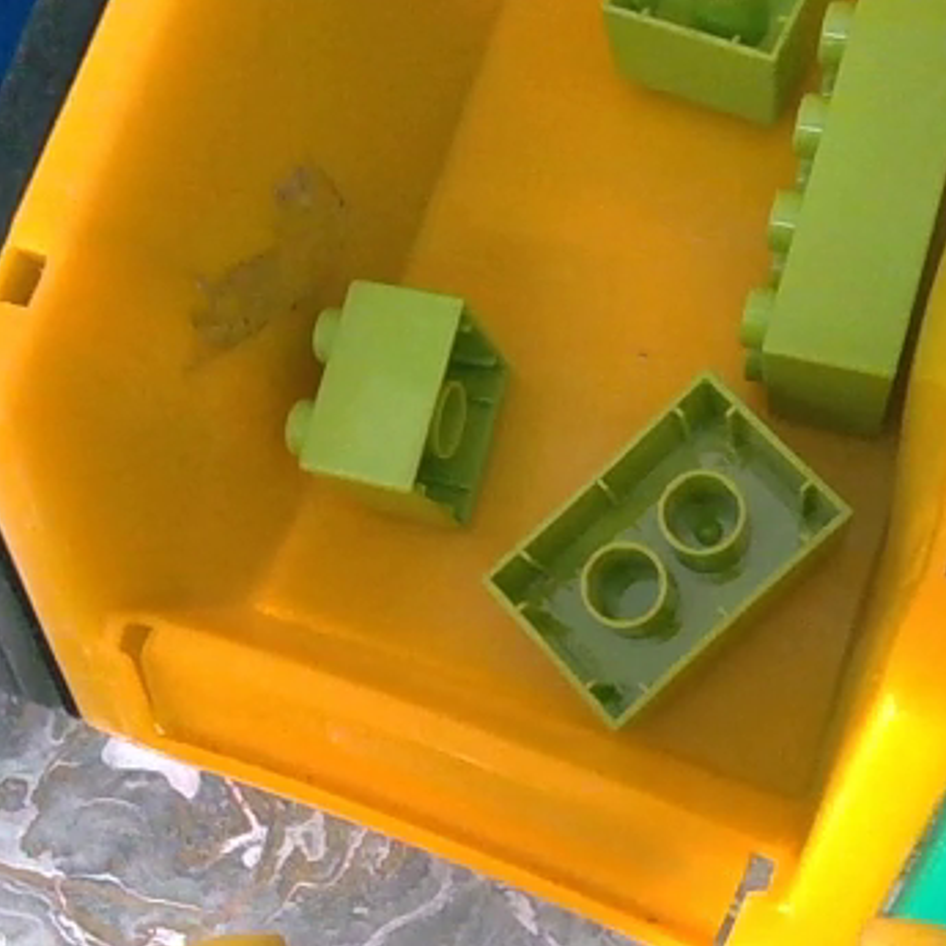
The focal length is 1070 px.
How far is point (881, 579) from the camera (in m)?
0.146
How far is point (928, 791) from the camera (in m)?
0.105
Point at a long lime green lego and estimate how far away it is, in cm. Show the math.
Pixel: (823, 333)
Endpoints: (802, 173), (938, 208)
Span in the image = √((938 − 802)² + (208 − 173)²) = 140 px
Actual span ≈ 2.0 cm
Depth = focal length × actual span / span in the image = 1070 × 2.0 / 140 = 15.3 cm
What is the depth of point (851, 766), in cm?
10.8
